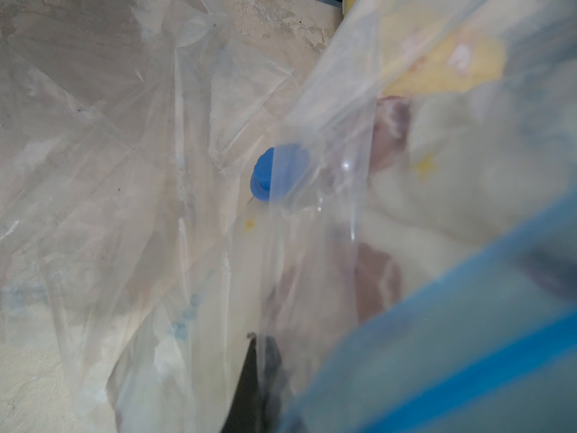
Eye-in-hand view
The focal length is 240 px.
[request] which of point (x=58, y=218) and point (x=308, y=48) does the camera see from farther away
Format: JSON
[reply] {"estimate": "point (x=308, y=48)"}
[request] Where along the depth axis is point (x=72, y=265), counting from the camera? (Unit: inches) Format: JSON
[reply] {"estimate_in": 8.4}
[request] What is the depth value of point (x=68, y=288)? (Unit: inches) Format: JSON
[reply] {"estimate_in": 8.4}
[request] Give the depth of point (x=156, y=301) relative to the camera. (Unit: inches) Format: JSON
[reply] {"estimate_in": 9.6}
